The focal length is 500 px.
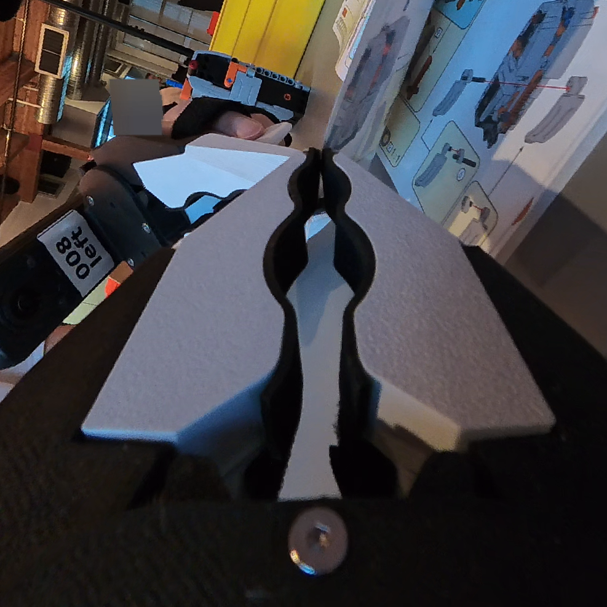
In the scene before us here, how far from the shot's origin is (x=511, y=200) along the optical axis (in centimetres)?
14.5

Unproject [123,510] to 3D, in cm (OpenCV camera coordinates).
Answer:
(-2.0, 2.2, 6.4)

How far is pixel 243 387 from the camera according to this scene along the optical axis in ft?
0.243

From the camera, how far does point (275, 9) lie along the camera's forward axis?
0.482m

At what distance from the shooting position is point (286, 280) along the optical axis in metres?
0.109

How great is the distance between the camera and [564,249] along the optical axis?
12.4 centimetres

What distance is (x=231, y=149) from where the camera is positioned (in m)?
0.187

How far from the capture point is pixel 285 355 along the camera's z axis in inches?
3.07

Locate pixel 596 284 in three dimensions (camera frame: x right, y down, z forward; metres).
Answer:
(0.069, -0.006, 0.114)

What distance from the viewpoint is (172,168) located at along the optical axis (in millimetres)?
208

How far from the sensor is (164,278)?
0.091 meters
